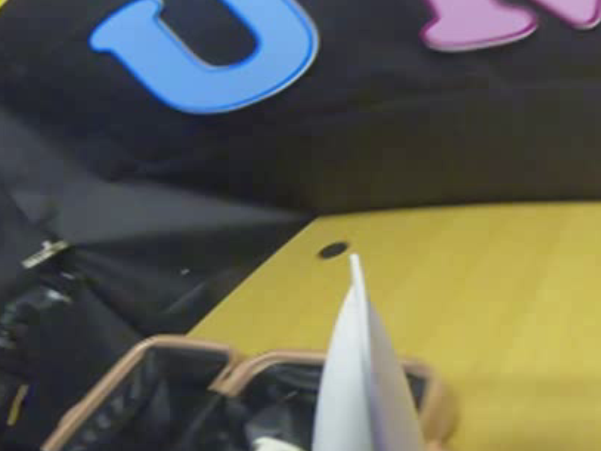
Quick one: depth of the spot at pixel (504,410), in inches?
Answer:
12.5
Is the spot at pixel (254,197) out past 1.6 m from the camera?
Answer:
no
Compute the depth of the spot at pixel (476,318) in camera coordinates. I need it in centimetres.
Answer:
44.1
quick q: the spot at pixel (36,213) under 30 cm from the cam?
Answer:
no
